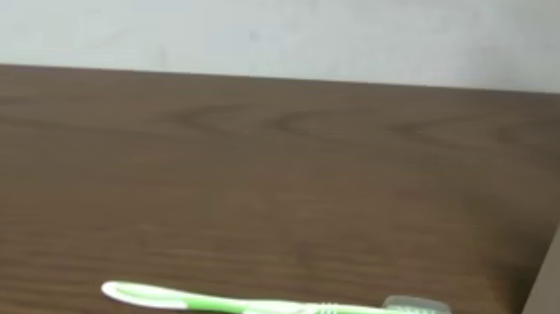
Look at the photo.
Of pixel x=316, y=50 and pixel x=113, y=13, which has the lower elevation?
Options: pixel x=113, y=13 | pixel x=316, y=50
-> pixel x=316, y=50
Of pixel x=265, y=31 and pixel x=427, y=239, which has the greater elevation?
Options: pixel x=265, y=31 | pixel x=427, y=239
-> pixel x=265, y=31
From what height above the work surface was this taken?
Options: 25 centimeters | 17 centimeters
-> 25 centimeters
